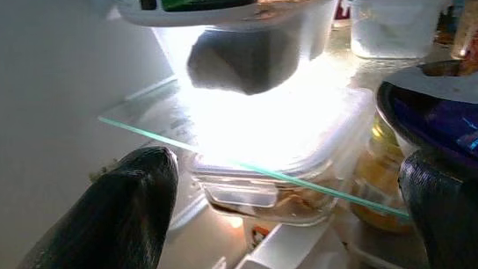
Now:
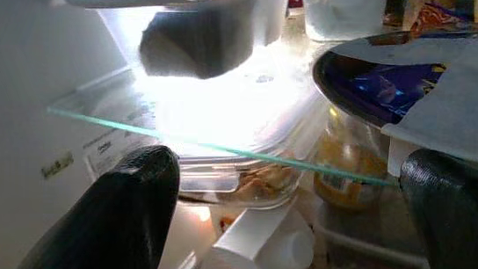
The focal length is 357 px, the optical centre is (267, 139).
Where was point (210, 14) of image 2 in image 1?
[259, 33]
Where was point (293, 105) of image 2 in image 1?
[335, 123]
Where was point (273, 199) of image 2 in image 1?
[310, 217]
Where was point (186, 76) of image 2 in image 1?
[232, 91]
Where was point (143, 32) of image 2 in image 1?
[193, 46]
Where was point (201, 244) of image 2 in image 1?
[232, 251]
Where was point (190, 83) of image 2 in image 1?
[235, 97]
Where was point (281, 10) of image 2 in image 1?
[328, 26]
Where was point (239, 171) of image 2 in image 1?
[278, 188]
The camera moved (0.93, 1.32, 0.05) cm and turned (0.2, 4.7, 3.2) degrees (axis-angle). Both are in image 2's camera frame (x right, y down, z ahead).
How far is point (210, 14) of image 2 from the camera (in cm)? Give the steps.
Same point in image 1: (259, 33)
Lens distortion: small
With the camera's turn undone = (259, 33) rotated by (-0.2, -4.7, -3.2) degrees = (224, 35)
Disparity in y = 35 - 14 = 21 px
Pixels from centre = 35 - 139 = -104 px
Depth = (focal length * move down - pixels from centre * move ahead) / disparity = (357 * 1.32 - (-104) * 0.05) / 21 = (471.24 - (-5.2)) / 21 = 476.44 / 21 = 22.7 cm
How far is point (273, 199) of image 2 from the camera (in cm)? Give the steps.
Same point in image 1: (310, 217)
Lens distortion: small
With the camera's turn undone = (310, 217) rotated by (-0.2, -4.7, -3.2) degrees = (285, 216)
Disparity in y = 216 - 199 = 17 px
Pixels from centre = 216 - 139 = 77 px
Depth = (focal length * move down - pixels from centre * move ahead) / disparity = (357 * 1.32 - 77 * 0.05) / 17 = (471.24 - 3.85) / 17 = 467.39 / 17 = 27.5 cm
